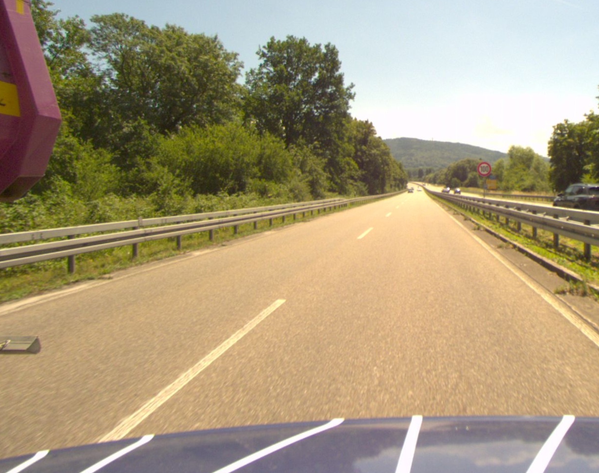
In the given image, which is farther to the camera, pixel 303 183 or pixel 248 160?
pixel 303 183

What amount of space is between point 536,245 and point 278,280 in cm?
669

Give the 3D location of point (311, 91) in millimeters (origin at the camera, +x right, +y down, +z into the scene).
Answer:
(1879, -18557, 57810)

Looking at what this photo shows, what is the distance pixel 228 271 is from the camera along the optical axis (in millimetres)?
10315

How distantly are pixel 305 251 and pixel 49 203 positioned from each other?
8.82 meters

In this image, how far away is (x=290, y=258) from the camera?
11624mm

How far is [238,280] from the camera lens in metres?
9.12

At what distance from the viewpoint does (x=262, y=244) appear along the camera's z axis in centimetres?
1529

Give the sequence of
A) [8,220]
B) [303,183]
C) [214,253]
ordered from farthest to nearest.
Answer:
1. [303,183]
2. [214,253]
3. [8,220]

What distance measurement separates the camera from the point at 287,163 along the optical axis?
3699 centimetres

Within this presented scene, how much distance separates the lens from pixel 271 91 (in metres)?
66.6

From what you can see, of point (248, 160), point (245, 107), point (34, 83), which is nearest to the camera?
point (34, 83)

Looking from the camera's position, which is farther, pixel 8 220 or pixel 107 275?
pixel 107 275

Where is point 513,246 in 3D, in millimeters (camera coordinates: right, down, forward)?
(5485, 308, 10634)

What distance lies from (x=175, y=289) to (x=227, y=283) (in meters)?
0.85

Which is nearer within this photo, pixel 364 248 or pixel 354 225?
pixel 364 248

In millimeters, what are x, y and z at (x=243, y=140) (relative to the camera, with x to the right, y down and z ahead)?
(-3814, -7377, 35904)

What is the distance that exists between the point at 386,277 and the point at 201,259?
5.85 metres

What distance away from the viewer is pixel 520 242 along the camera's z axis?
38.1ft

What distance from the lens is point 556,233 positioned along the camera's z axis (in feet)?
27.0

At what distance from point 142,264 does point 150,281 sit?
92.7 inches

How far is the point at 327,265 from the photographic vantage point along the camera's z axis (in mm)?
10319

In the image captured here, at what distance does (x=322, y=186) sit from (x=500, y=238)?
1221 inches
